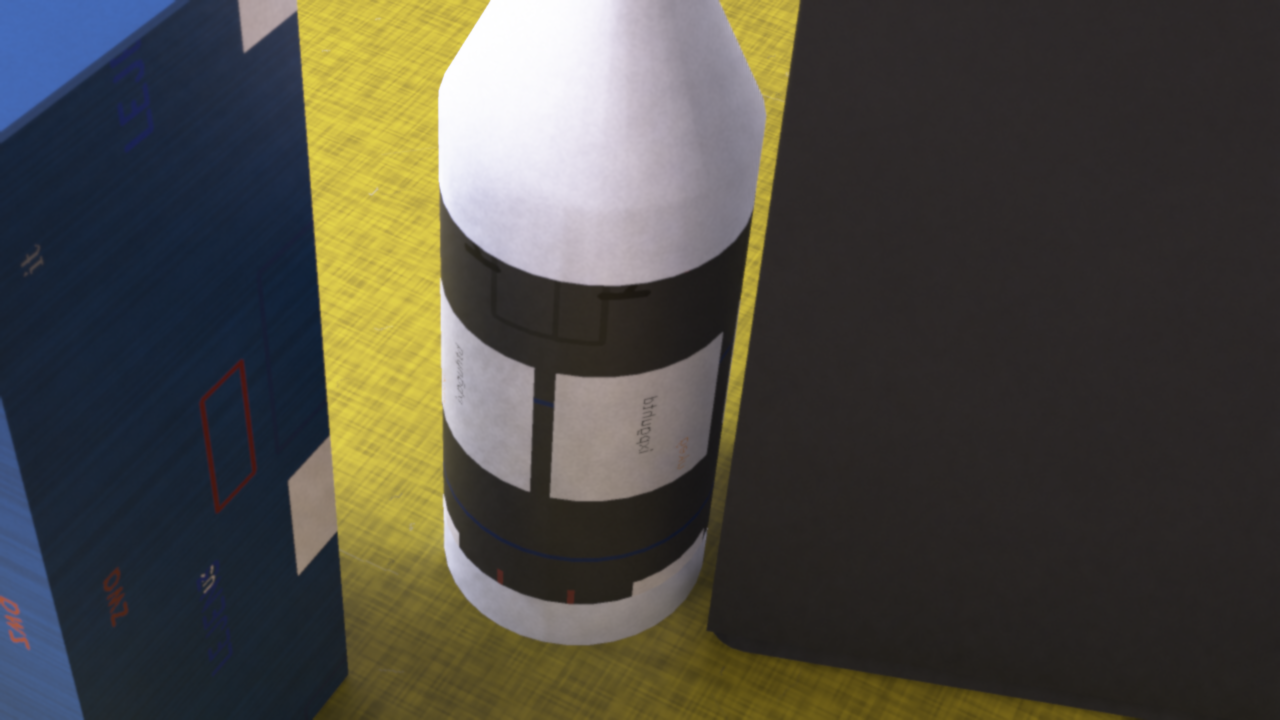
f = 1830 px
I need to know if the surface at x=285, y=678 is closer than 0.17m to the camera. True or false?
False.
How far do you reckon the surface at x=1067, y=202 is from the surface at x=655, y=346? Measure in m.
0.098m.
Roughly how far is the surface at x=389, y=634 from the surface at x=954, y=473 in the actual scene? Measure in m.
0.141m.
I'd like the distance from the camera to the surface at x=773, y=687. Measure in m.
0.409m.
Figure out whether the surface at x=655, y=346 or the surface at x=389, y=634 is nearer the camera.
The surface at x=655, y=346.
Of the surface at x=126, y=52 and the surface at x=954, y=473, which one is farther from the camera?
The surface at x=954, y=473.
